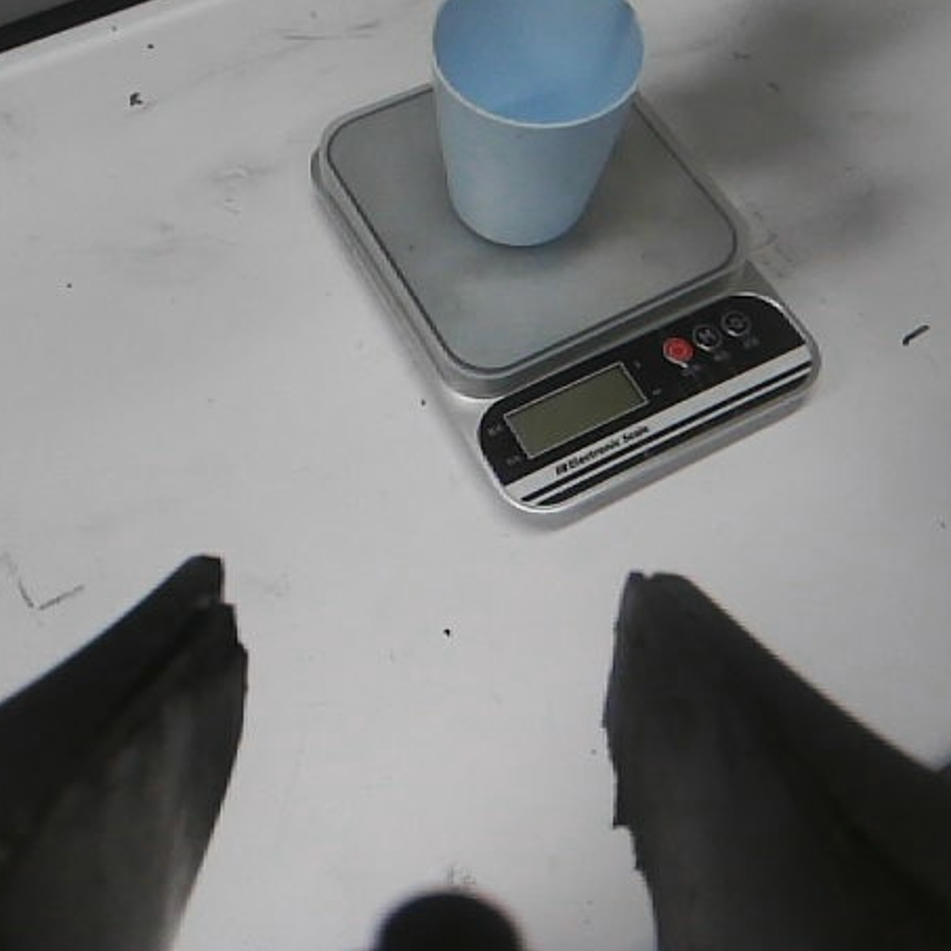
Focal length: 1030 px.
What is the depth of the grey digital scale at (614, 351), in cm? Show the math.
Physical size: about 14.3 cm
Edges: (419, 348), (706, 181)
Apparent size = sqrt((706 - 419)^2 + (348 - 181)^2) = 332 px
Distance from the camera = focal length * physical size / apparent size = 1030 * 14.3 / 332 = 44.4 cm
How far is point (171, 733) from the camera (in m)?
0.094
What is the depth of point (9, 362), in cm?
43.0
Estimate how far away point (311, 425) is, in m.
0.418
